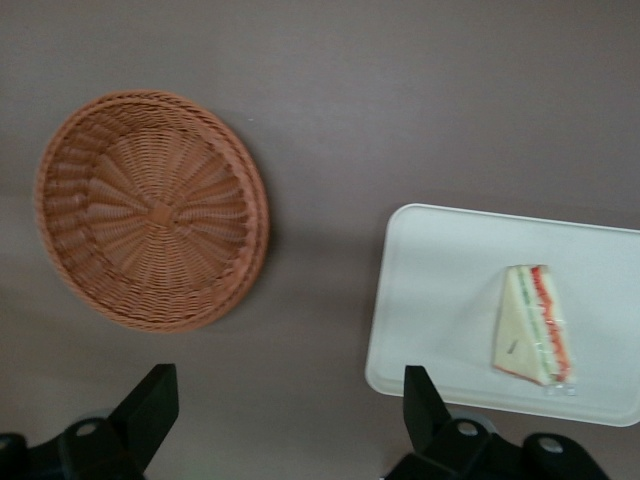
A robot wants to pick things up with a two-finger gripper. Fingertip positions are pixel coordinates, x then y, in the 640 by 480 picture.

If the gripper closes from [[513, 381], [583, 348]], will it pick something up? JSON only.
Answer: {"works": true}

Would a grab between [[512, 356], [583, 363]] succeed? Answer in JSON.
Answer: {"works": true}

